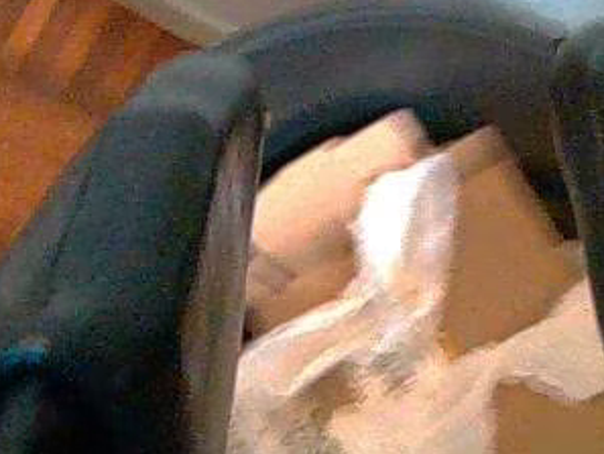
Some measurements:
Say the depth of point 324,210. I need it in centimeters. Just the number.
=> 39.0
How far is point 324,210 away from point 21,66, in centimeters? Just the number.
=> 41.6
the depth at point 21,66, in centimeters? Just the number.
=> 70.4
Estimate the true distance between point 118,72 and point 328,247. I need it in centimeters. Just the number.
=> 33.5
